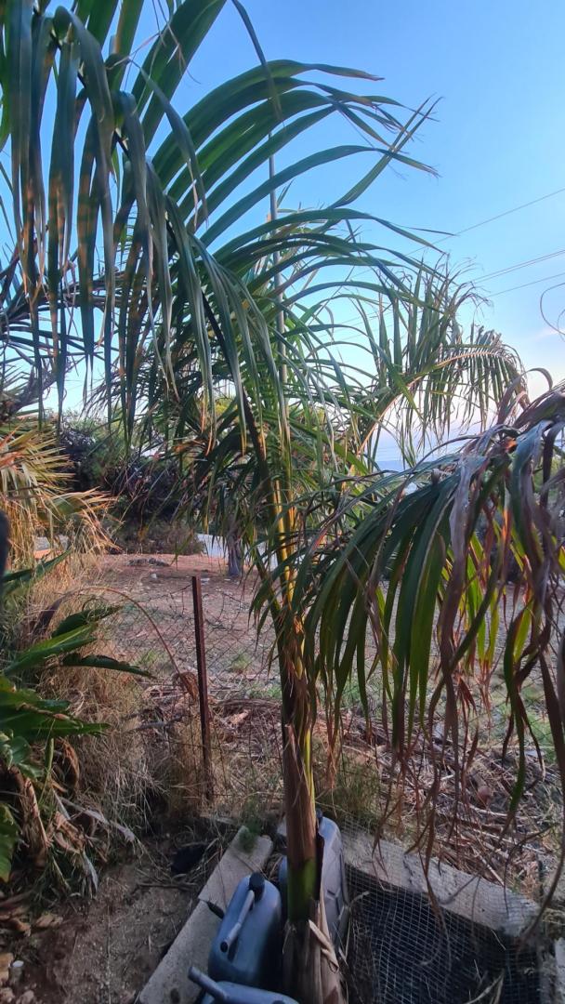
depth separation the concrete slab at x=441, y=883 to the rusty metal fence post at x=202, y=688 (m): 0.57
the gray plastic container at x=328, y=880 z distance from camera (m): 1.74
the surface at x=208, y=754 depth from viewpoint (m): 2.45
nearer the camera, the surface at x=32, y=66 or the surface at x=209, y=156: surface at x=32, y=66
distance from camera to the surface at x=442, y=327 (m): 1.96
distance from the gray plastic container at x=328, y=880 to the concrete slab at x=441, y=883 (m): 0.44
